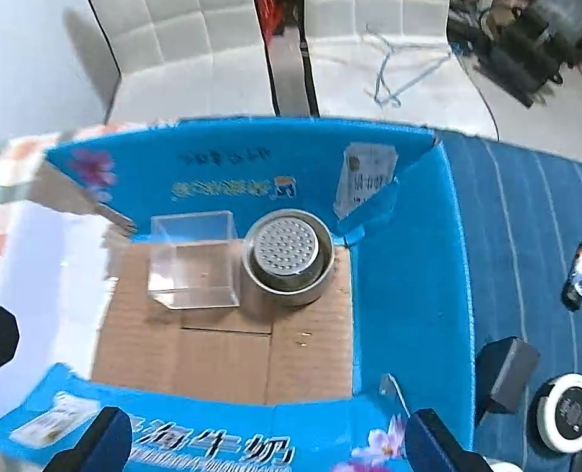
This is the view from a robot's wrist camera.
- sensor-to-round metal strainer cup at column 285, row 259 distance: 283 mm
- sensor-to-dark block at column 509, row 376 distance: 248 mm
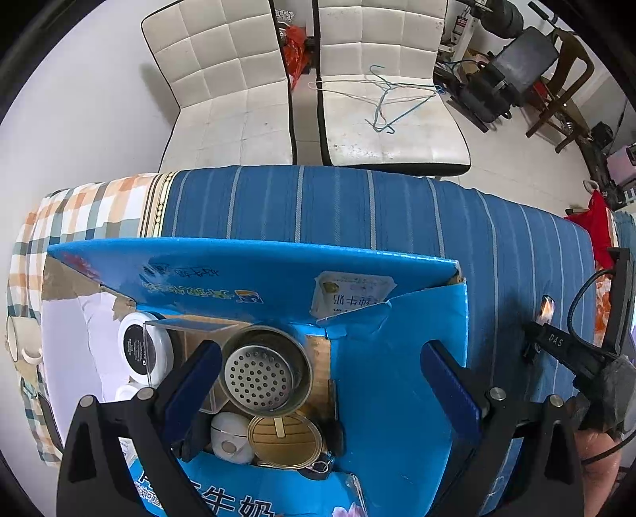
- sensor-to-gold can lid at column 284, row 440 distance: 163 mm
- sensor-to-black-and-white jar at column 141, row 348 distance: 180 mm
